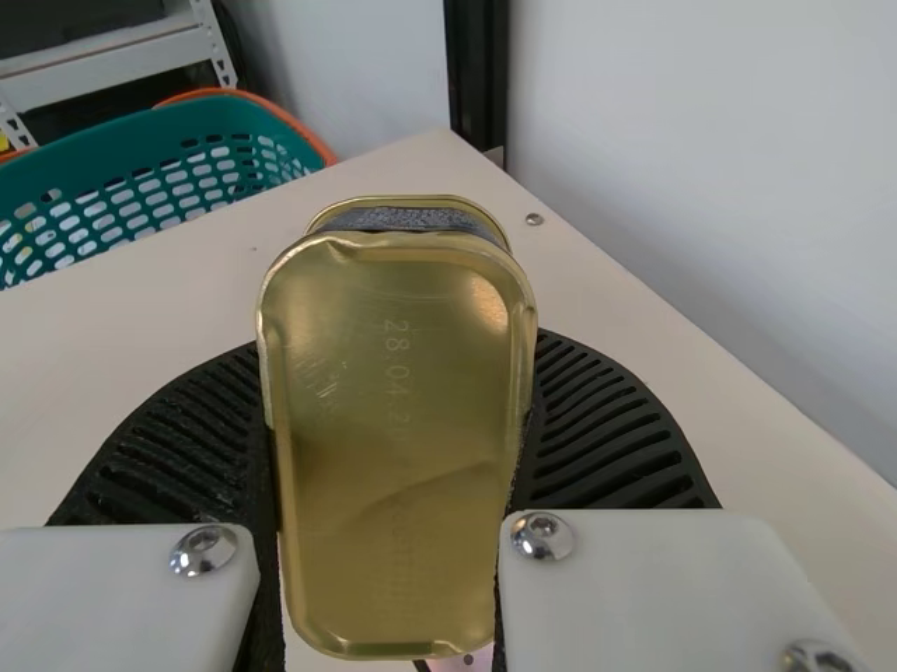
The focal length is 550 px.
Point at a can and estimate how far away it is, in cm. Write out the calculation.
Position in the image: (400, 447)
Edges: (271, 429), (522, 429)
Size in the image = 522 - 271 = 251 px
Real size ≈ 4.3 cm
Distance = focal length · real size / size in the image = 550 · 4.3 / 251 = 9.4 cm
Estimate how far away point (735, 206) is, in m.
0.36
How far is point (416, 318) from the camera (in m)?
0.09
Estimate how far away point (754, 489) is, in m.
0.29
